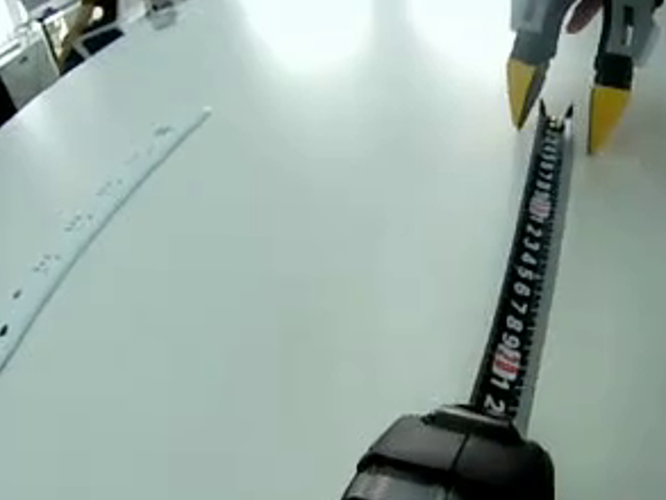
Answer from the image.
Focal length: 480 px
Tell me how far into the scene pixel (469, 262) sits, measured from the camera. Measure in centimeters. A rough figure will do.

23 centimeters

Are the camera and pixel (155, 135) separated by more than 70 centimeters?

No

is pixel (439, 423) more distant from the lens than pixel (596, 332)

No

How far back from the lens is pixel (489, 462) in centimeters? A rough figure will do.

8 centimeters

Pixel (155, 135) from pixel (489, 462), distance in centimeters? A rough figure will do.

43 centimeters

